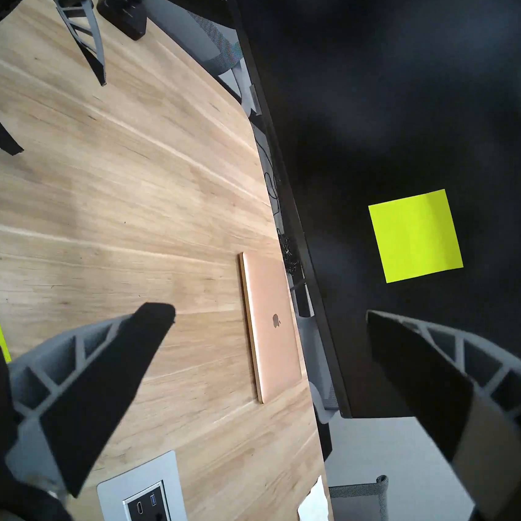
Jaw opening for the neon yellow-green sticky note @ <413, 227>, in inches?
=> 2.9
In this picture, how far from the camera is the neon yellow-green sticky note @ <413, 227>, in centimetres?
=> 28.8
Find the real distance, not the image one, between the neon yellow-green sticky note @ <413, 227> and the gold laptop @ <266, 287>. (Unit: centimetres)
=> 43.8
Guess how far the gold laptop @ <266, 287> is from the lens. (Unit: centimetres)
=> 67.9
